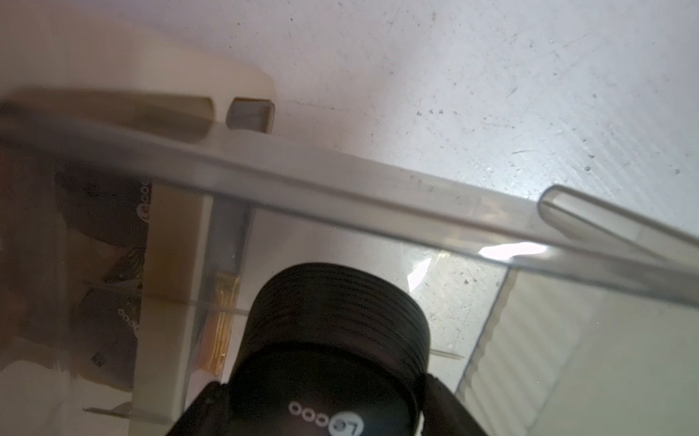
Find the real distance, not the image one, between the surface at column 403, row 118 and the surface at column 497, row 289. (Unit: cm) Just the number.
11.3
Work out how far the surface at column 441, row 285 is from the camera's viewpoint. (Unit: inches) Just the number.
8.3
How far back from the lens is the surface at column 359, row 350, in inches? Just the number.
3.2
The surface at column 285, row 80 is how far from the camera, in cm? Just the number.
17.3
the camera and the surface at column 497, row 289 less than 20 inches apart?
yes
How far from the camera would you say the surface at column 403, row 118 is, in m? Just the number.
0.180
